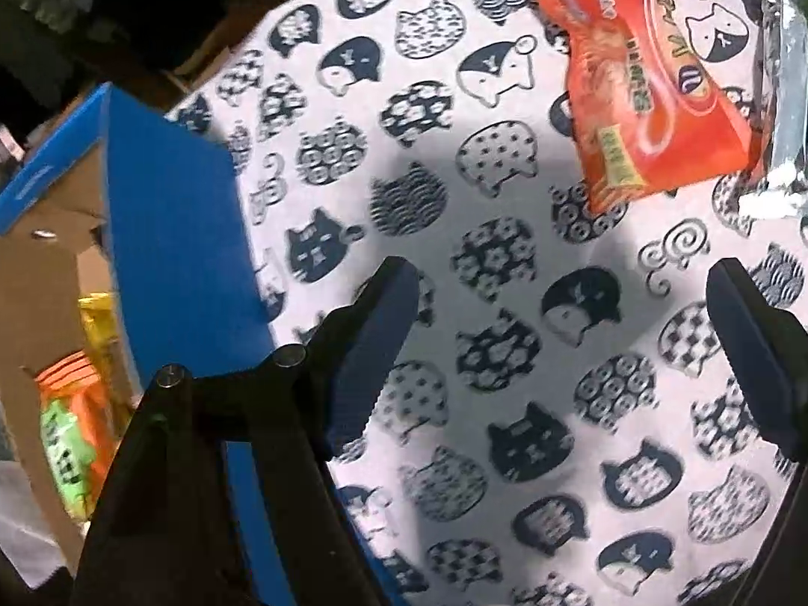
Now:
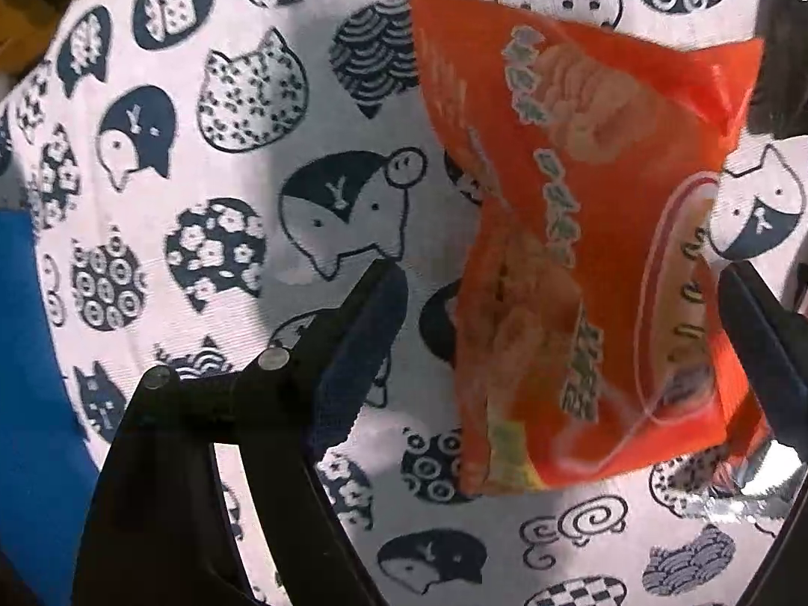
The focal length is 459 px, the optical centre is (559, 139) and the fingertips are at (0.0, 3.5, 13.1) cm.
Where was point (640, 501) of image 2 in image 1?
[713, 224]
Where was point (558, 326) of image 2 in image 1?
[621, 60]
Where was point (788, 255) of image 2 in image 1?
[748, 59]
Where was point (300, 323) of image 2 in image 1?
[479, 135]
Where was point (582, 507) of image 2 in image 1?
[676, 230]
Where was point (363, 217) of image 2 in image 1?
[507, 72]
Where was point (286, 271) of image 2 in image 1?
[467, 110]
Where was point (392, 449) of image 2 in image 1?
[543, 204]
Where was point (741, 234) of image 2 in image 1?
[712, 49]
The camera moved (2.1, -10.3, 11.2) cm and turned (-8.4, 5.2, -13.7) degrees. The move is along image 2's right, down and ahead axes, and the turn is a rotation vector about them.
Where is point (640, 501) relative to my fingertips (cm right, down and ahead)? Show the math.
Same point in image 1: (713, 224)
Lens distortion: too large to triangulate
Depth by eye: about 12.3 cm
Right of the camera: about 2.8 cm
Down from the camera: about 12.8 cm
From the fingertips = (right, down, depth) - fingertips = (2.8, 12.8, 12.3) - (0.0, 3.5, 13.1) = (2.8, 9.3, -0.8) cm
Between the fingers? no
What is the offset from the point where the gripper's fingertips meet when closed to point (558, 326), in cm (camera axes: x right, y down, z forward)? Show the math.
Same point in image 1: (621, 60)
Lens distortion: small
Corrected for the turn = (621, 60) rotated by (8.4, -5.2, 13.7) degrees = (606, 3)
Shift in y = 3 - 326 = -323 px
Pixels from centre = 3 - 139 = -136 px
Depth = (focal length * move down - pixels from centre * move ahead) / shift = (459 * (-10.3) - (-136) * 11.2) / (-323) = (-4727.7 - (-1523.2)) / (-323) = -3204.5 / (-323) = 9.9 cm
Right of the camera: about 0.0 cm
Down from the camera: about 4.3 cm
From the fingertips = (right, down, depth) - fingertips = (0.0, 4.3, 9.9) - (0.0, 3.5, 13.1) = (0.0, 0.8, -3.2) cm
Between the fingers? maybe
